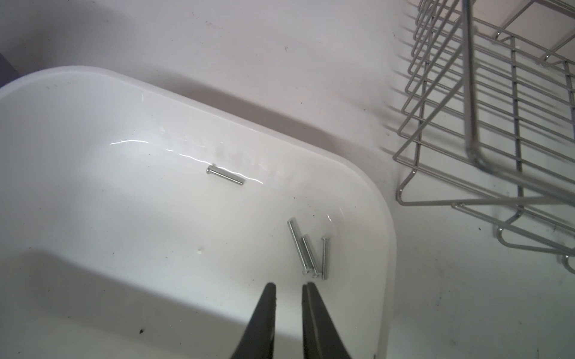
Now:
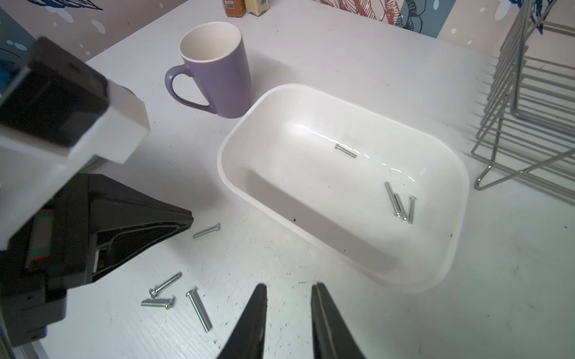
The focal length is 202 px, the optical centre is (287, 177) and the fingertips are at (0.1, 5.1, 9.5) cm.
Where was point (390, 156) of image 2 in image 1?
[292, 179]
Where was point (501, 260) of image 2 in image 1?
[425, 294]
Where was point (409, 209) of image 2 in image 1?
[322, 258]
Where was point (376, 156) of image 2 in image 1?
[272, 178]
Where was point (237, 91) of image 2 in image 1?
out of view
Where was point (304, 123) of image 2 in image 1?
[145, 136]
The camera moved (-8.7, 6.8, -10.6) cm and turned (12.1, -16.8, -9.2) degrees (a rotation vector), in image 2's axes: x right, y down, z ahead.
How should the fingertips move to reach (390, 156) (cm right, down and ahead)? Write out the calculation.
Match in image 1: (292, 179)
Lens distortion: small
Corrected for the turn = (292, 179) rotated by (-12.1, 16.8, 9.2) degrees = (350, 230)
Disparity in y = 230 - 156 = 74 px
Pixels from centre = 230 - 177 = 53 px
Depth = (focal length · move down - pixels from centre · move ahead) / disparity = (202 · 6.8 - 53 · (-10.6)) / 74 = (1373.6 - (-561.8)) / 74 = 1935.4 / 74 = 26.2 cm
Right of the camera = (x - centre x) · depth / focal length = (390 - 287) · 26.2 / 202 = 13.4 cm
Down from the camera = (y - centre y) · depth / focal length = (156 - 177) · 26.2 / 202 = -2.7 cm
Offset = (right, down, depth) - fingertips = (13.4, -2.7, 26.2) - (0.1, 5.1, 9.5) = (13.3, -7.8, 16.7) cm
Is that point where the fingertips would close? no
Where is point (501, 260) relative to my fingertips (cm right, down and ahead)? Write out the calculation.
Match in image 1: (425, 294)
Lens distortion: small
Corrected for the turn = (425, 294) rotated by (-12.1, 16.8, 9.2) degrees = (548, 460)
Disparity in y = 460 - 260 = 200 px
Pixels from centre = 460 - 177 = 283 px
Depth = (focal length · move down - pixels from centre · move ahead) / disparity = (202 · 6.8 - 283 · (-10.6)) / 200 = (1373.6 - (-2999.8)) / 200 = 4373.4 / 200 = 21.9 cm
Right of the camera ≈ 23.3 cm
Down from the camera ≈ 8.4 cm
Offset = (right, down, depth) - fingertips = (23.3, 8.4, 21.9) - (0.1, 5.1, 9.5) = (23.2, 3.3, 12.4) cm
Is that point where the fingertips would close? no
